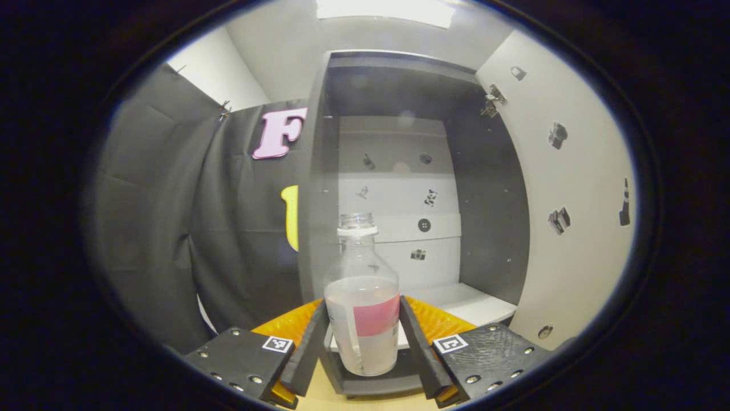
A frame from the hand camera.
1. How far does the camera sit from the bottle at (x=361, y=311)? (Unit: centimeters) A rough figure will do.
10 cm
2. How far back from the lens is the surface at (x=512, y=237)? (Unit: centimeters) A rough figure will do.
25 cm
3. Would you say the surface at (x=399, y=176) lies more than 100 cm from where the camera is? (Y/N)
N
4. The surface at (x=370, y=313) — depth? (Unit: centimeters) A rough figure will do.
10 cm
